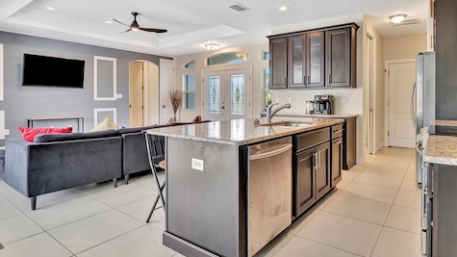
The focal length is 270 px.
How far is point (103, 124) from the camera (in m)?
3.80
